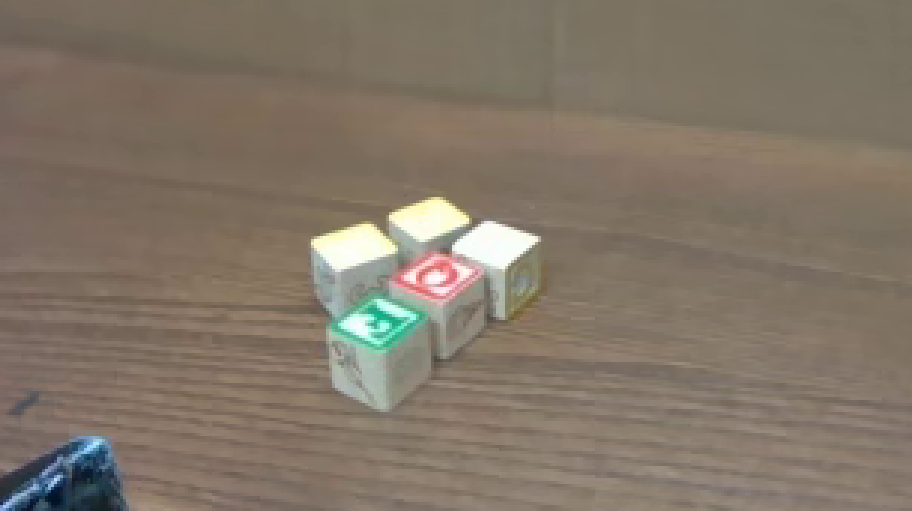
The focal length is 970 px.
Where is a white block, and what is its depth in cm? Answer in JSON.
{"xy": [506, 249], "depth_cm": 43.3}
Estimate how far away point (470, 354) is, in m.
0.41
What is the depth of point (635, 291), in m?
0.46
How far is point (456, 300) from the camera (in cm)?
40.3
